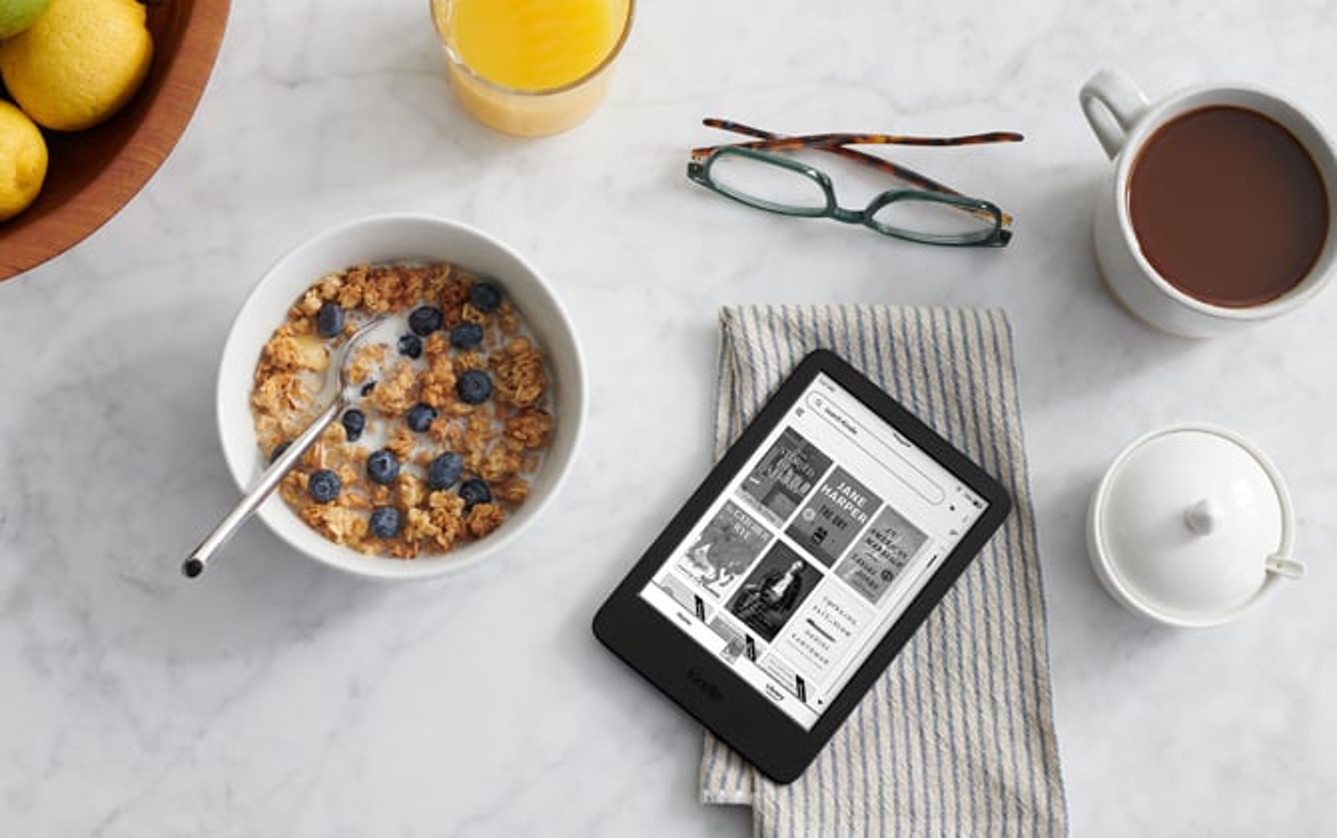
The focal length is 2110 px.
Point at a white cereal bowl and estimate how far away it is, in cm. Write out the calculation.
Pixel: (398, 248)
Opposite edges: (218, 412), (573, 332)
Apparent span = √((573 - 218)² + (412 - 332)²) = 364 px
Real span ≈ 15.2 cm
Depth = focal length × real span / apparent span = 2110 × 15.2 / 364 = 88.1 cm
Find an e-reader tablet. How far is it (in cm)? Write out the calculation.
Pixel: (803, 565)
Opposite edges: (687, 709), (918, 421)
Apparent span = √((918 - 687)² + (709 - 421)²) = 369 px
Real span ≈ 15.9 cm
Depth = focal length × real span / apparent span = 2110 × 15.9 / 369 = 90.9 cm
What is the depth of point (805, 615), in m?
0.907
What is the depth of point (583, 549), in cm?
91.2
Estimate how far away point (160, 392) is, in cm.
91.0
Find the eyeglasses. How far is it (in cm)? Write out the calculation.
Pixel: (819, 194)
Opposite edges: (691, 154), (1010, 218)
Apparent span = √((1010 - 691)² + (218 - 154)²) = 325 px
Real span ≈ 14.4 cm
Depth = focal length × real span / apparent span = 2110 × 14.4 / 325 = 93.5 cm
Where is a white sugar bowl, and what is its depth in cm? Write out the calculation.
Pixel: (1192, 527)
Opposite edges: (1086, 527), (1294, 527)
Apparent span = 1294 - 1086 = 208 px
Real span ≈ 8.7 cm
Depth = focal length × real span / apparent span = 2110 × 8.7 / 208 = 88.3 cm
